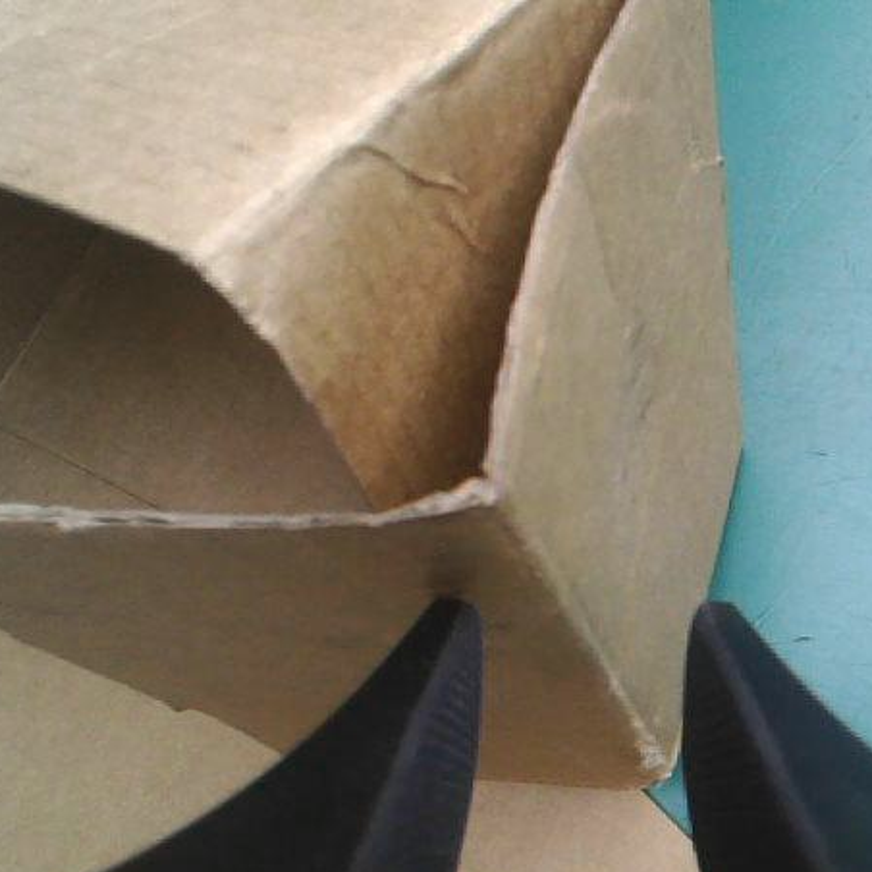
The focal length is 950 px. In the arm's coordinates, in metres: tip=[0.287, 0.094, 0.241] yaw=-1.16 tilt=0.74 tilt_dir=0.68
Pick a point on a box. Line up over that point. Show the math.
Box: at (340, 230)
Going straight down, the gripper lands at: (624, 689)
Error right in the image ≈ -0.020 m
Error up in the image ≈ 0.044 m
Image right, in the arm's axes = (cos(yaw), sin(yaw)) = (cos(-1.16), sin(-1.16)) = (0.399, -0.917)
Image up, in the arm's axes = (-sin(yaw), cos(yaw)) = (0.917, 0.399)
Move = error right * image right + error up * image up = -0.020 * (0.399, -0.917) + 0.044 * (0.917, 0.399) = (0.032, 0.036) m
Target = tip + move = (0.287, 0.094) + (0.032, 0.036) = (0.319, 0.130) m
Length of the move = sqrt(0.032^2 + 0.036^2) = 0.048 m
Lined up before moving (within 0.02 m)? 0.048 >= 0.02, so no
